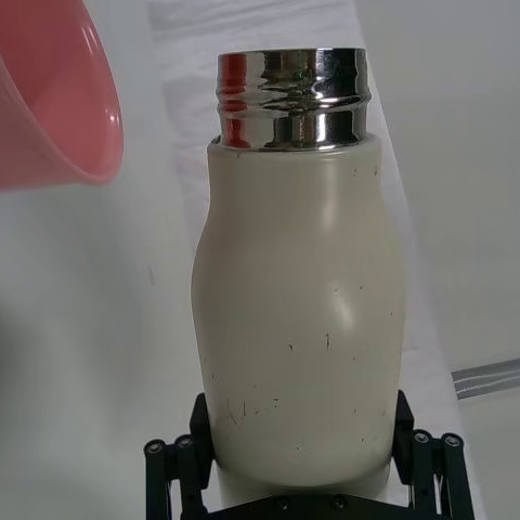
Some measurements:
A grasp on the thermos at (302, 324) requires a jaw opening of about 6.5cm.
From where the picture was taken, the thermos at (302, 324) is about 11.7cm away.
